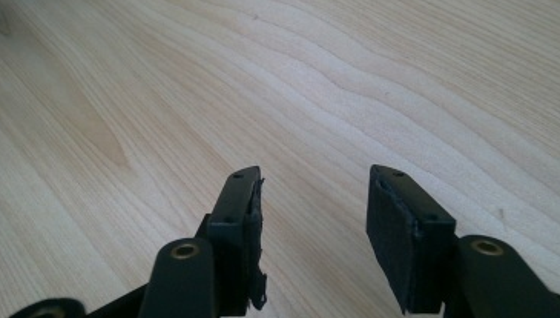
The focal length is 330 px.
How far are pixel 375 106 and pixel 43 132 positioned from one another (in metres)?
0.189

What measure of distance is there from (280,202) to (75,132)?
12.7 centimetres

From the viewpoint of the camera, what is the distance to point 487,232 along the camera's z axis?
5.53 inches

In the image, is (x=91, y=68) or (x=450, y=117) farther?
(x=91, y=68)

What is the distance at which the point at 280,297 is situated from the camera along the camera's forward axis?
0.475ft

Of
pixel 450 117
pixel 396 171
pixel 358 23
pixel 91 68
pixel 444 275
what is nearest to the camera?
pixel 444 275

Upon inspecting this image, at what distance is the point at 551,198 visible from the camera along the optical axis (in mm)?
141

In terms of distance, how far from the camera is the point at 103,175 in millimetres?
181

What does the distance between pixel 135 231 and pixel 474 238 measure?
0.494 ft

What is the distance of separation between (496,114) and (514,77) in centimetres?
2.3

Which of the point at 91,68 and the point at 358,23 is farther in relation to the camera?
the point at 91,68

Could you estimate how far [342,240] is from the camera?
14.9cm

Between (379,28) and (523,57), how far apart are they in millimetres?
73

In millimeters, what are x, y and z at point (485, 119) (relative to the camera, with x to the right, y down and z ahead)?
(99, -19, 158)

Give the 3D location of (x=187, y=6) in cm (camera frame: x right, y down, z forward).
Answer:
(-5.8, -9.6, 21.4)

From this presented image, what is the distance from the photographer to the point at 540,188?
14.3 centimetres

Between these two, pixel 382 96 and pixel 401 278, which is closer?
pixel 401 278

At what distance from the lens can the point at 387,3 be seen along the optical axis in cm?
18.9

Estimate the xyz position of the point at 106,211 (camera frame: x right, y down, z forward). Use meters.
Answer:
(-0.090, 0.027, 0.173)

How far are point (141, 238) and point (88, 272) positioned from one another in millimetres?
31

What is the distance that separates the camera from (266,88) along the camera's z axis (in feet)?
0.601

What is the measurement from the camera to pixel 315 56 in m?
0.185

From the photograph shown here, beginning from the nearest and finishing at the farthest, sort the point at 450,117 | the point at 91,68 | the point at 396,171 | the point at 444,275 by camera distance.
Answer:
the point at 444,275
the point at 396,171
the point at 450,117
the point at 91,68
